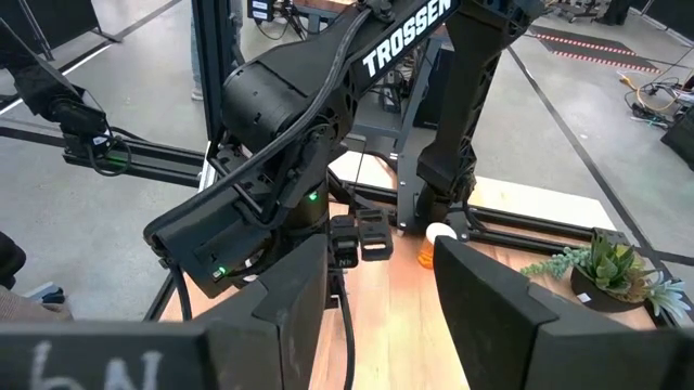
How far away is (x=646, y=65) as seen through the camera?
4058mm

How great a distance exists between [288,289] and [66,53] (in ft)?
11.388

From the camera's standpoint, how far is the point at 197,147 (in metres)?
2.042

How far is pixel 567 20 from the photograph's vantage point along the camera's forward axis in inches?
194.15

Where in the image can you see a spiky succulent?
(607,270)

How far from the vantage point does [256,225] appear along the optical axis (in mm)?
249

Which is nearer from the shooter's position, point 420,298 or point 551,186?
point 420,298

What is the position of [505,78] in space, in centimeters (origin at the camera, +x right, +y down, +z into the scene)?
(146.6, -105.3, 321.8)

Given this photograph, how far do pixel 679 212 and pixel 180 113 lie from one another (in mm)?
3194

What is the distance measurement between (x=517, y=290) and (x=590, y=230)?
2.436 feet

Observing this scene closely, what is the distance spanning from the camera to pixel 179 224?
229mm

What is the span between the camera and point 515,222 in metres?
0.658

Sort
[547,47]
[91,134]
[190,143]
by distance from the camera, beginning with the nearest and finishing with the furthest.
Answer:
[91,134], [190,143], [547,47]

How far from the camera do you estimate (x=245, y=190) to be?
240 mm

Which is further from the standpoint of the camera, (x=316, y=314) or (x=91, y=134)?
(x=91, y=134)

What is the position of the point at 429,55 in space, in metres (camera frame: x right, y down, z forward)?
(0.488, -0.806, 2.059)

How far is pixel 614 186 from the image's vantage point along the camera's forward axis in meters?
2.223

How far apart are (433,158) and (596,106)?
3370mm
